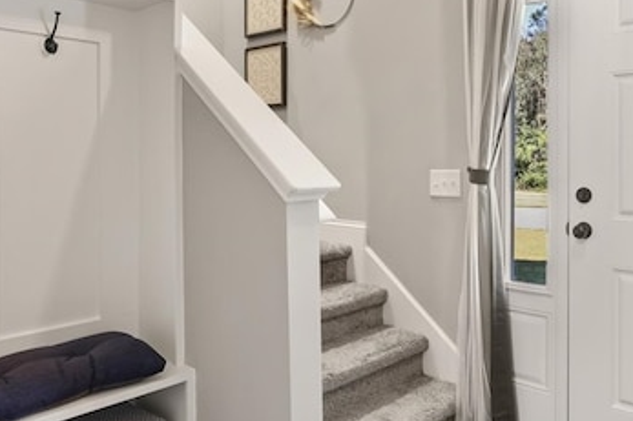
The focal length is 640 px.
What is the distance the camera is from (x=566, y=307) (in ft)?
8.12

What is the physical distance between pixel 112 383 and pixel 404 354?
4.05 feet

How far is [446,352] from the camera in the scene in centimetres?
286

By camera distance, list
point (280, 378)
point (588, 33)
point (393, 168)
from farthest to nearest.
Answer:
point (393, 168) → point (588, 33) → point (280, 378)

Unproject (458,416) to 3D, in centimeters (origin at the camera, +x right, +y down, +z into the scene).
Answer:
(59, 84, 264)

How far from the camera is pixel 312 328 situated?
1.98m

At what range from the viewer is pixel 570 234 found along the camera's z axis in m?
2.44

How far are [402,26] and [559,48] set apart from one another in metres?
0.79

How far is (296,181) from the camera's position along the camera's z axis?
1852mm

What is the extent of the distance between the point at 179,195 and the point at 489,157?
1189mm

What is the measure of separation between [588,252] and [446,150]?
75cm

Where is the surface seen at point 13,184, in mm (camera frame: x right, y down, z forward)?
(-960, -89, 2169)

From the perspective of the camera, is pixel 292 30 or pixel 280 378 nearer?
pixel 280 378

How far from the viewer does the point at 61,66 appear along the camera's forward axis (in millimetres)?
2229

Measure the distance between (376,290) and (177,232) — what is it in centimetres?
110

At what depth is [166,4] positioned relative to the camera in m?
2.24

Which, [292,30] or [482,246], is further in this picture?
[292,30]

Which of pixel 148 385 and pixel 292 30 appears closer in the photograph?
pixel 148 385

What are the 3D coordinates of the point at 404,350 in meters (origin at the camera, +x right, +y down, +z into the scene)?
(0.39, 0.60, 2.80)

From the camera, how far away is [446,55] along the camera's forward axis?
2.75 metres

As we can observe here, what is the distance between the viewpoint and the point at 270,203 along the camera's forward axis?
1.93 meters

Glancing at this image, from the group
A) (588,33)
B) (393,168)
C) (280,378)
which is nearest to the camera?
(280,378)

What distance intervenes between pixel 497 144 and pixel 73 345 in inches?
66.0
